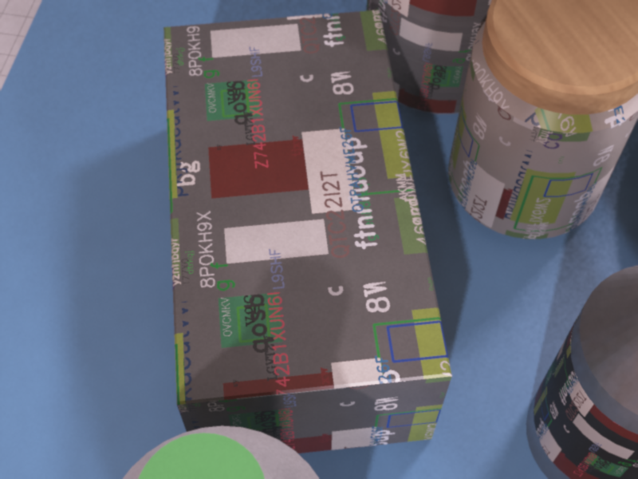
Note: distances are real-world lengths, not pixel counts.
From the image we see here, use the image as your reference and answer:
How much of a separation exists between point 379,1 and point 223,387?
0.190 metres

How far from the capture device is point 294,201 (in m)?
0.339

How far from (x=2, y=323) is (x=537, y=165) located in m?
0.225

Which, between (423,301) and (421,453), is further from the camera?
(421,453)

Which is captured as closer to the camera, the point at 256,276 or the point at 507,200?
the point at 256,276

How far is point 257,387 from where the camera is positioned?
0.992 ft

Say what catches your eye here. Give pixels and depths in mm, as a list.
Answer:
- box (297, 236): 332 mm

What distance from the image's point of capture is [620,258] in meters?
0.402

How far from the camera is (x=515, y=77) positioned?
0.329m

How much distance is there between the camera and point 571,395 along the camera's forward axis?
303 mm

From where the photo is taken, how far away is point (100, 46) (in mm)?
463

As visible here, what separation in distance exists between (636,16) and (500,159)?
0.071 meters

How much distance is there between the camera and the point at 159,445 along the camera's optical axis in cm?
25.8

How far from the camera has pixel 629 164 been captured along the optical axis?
1.402 feet

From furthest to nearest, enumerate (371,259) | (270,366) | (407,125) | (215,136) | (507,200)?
1. (407,125)
2. (507,200)
3. (215,136)
4. (371,259)
5. (270,366)

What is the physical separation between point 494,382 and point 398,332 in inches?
3.09

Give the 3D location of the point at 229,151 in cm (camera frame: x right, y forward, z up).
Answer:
(-3.4, 35.1, 3.3)

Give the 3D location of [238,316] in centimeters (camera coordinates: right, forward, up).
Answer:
(-2.7, 31.5, -2.6)
